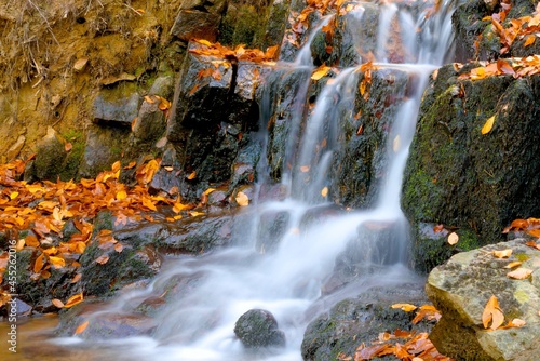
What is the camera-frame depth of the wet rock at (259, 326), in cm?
388.9
